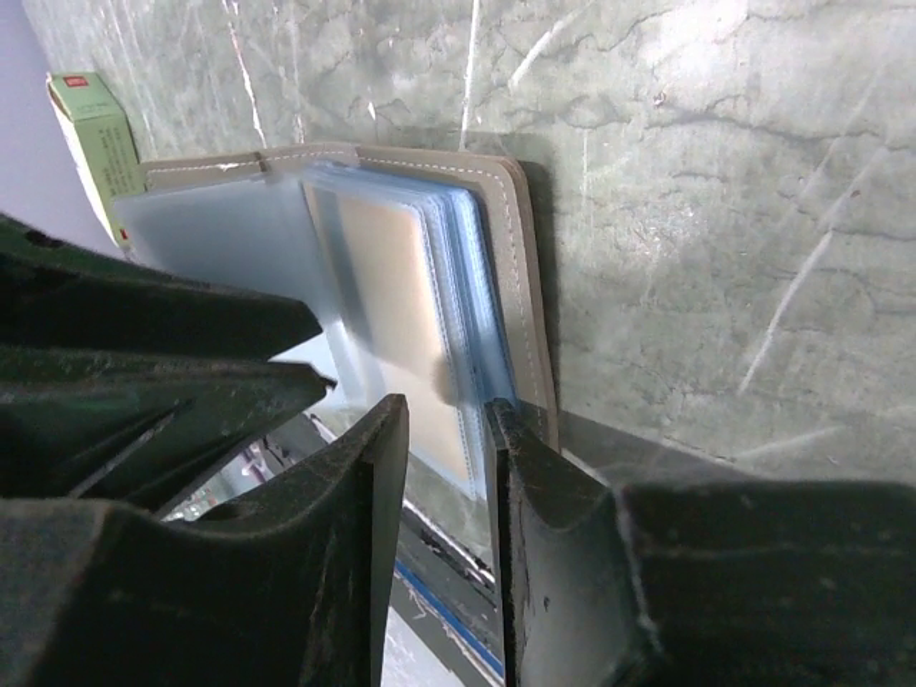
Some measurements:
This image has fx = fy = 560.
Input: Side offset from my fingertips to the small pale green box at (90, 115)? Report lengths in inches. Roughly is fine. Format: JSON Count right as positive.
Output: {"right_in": -10}
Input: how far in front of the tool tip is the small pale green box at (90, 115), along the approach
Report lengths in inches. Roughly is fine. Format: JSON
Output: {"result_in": 10}
